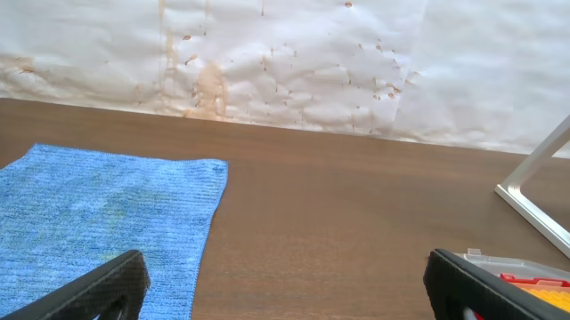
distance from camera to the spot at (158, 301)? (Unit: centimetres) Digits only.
25.2

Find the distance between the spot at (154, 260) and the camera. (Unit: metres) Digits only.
0.288

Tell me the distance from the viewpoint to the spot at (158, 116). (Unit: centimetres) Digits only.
59.7

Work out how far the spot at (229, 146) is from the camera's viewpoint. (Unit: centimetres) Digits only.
52.4

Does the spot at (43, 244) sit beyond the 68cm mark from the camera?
no

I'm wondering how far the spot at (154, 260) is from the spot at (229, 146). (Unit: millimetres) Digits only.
270

